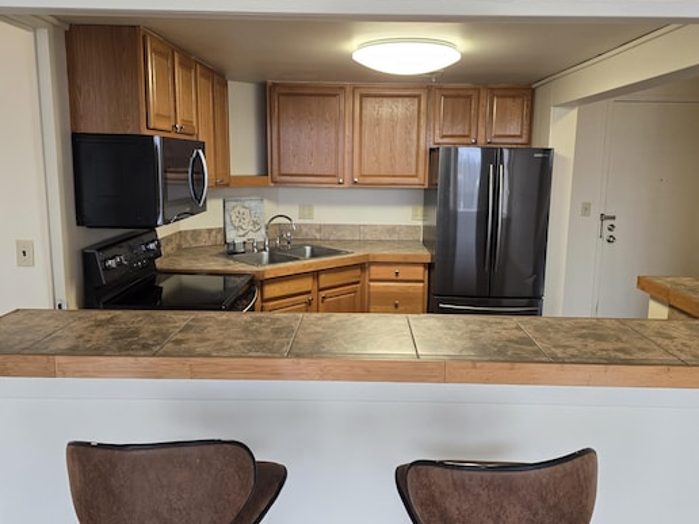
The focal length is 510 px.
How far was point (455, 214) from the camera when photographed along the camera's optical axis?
328 centimetres

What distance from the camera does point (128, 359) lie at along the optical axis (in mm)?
1291

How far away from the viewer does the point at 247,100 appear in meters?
3.73

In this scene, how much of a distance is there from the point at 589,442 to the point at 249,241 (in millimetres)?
2894

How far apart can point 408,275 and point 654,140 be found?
83.4 inches

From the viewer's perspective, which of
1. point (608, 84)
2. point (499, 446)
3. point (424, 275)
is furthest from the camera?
point (424, 275)

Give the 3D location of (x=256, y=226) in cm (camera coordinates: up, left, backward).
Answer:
(27, 70, -387)

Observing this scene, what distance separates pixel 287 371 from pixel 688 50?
5.99 feet

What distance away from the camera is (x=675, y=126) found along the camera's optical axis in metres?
3.74

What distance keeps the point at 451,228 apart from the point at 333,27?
1541mm

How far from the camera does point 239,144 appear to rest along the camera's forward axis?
147 inches

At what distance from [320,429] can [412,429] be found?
0.25 m

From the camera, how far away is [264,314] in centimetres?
164

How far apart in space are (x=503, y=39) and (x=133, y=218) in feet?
6.04

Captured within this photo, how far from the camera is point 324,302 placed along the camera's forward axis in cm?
339

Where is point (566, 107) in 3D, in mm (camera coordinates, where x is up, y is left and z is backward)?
(981, -1380, -3214)

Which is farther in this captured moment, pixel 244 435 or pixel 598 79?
pixel 598 79

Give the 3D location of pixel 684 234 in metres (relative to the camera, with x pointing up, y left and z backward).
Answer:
(0.21, -2.54, -3.83)

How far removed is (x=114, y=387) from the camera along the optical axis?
52.5 inches

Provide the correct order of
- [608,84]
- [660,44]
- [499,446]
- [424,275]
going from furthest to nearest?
[424,275]
[608,84]
[660,44]
[499,446]

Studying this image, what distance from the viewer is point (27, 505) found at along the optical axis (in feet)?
4.68

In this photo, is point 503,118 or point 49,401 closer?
point 49,401
